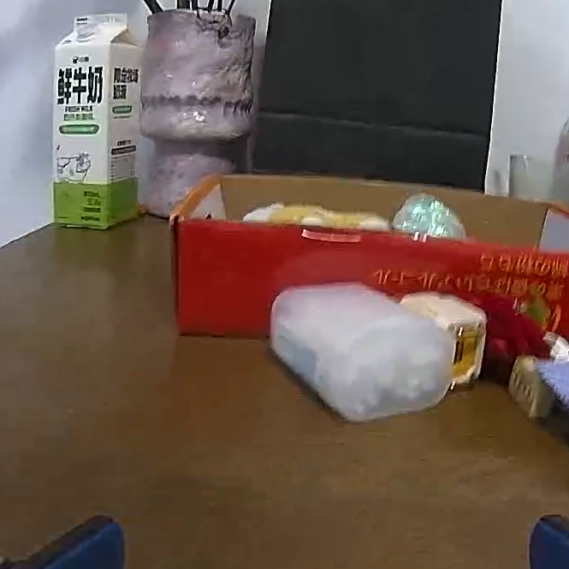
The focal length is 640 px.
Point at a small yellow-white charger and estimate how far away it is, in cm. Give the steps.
Location: (459, 340)
Opposite edges: (433, 292), (479, 371)
Apparent span = sqrt((479 - 433)^2 + (371 - 292)^2) = 91 px
True span: about 5.1 cm
Distance = focal length * true span / apparent span = 640 * 5.1 / 91 = 35.9 cm
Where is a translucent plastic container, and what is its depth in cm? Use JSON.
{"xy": [361, 352], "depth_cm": 29.4}
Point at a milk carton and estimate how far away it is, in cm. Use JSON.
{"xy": [96, 134], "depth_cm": 60.0}
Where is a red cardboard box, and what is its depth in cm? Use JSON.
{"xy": [404, 284], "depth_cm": 37.5}
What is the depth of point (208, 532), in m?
0.220
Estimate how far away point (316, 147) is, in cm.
66.8
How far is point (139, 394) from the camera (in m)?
0.310
